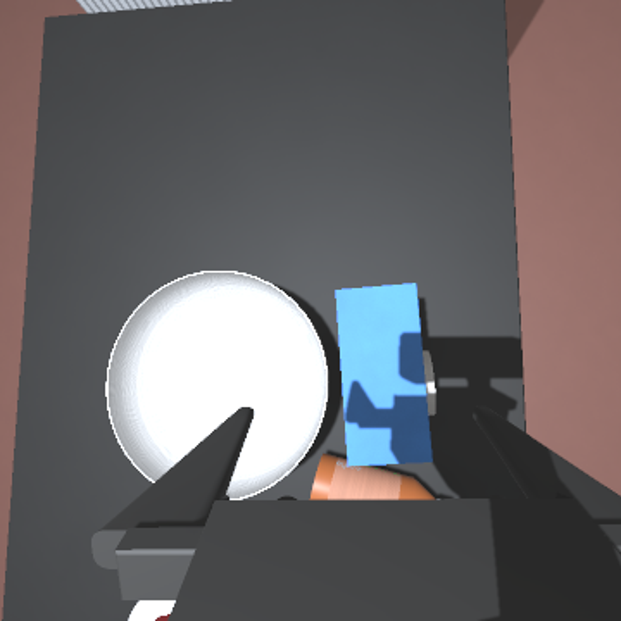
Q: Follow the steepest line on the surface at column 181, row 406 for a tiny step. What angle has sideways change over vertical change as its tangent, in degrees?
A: 53°.
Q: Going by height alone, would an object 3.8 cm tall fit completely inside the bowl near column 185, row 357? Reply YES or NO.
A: YES.
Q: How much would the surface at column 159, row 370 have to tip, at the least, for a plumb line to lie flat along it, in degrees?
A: 43°.
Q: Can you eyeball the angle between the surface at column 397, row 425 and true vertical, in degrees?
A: 90°.
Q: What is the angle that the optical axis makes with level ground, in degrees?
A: 79°.
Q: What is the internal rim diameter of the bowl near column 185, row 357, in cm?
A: 19.5 cm.
